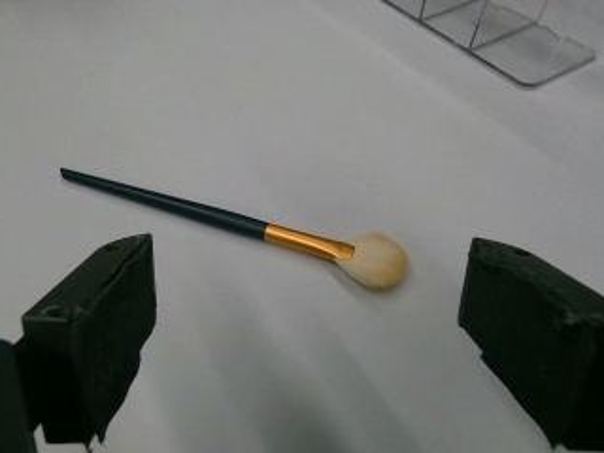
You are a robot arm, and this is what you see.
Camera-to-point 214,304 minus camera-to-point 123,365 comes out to 0.079 meters.
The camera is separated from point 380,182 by 0.189 meters.
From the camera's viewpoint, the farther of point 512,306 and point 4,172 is point 4,172.
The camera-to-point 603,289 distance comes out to 0.160 meters.
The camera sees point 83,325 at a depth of 0.060 meters.
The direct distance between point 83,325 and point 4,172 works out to 0.184 meters.
